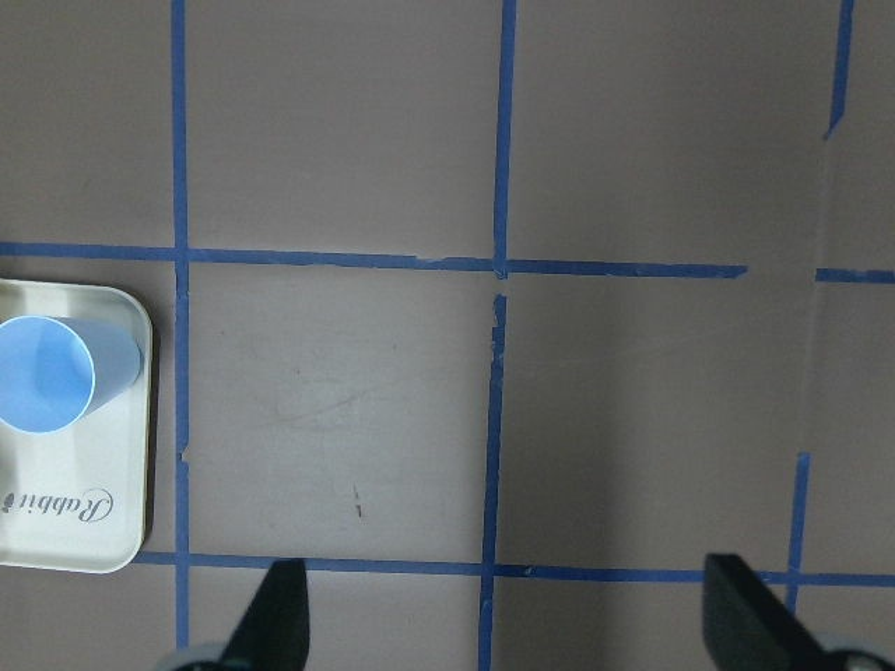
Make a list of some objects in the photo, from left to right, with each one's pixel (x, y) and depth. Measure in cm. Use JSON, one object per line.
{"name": "blue plastic cup", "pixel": [55, 372], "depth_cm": 47.3}
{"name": "white rectangular tray", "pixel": [73, 498], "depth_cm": 50.4}

